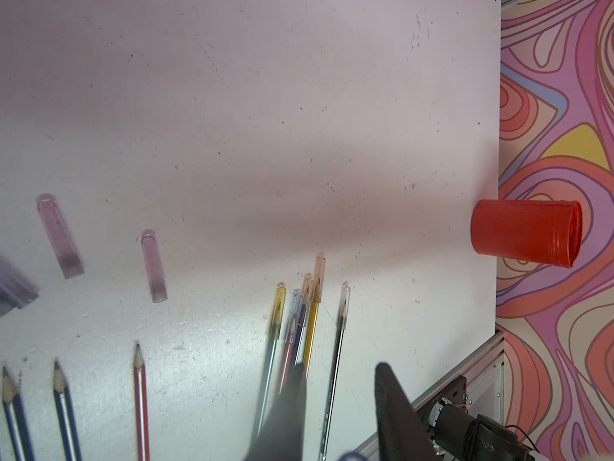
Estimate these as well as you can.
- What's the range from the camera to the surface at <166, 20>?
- Looks like 228mm.
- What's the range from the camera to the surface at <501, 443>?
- Looks like 371mm.
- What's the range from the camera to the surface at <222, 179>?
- Looks like 260mm.
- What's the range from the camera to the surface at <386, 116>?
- Looks like 370mm.
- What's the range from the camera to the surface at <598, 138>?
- Looks like 472mm.
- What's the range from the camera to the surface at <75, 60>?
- Looks like 204mm.
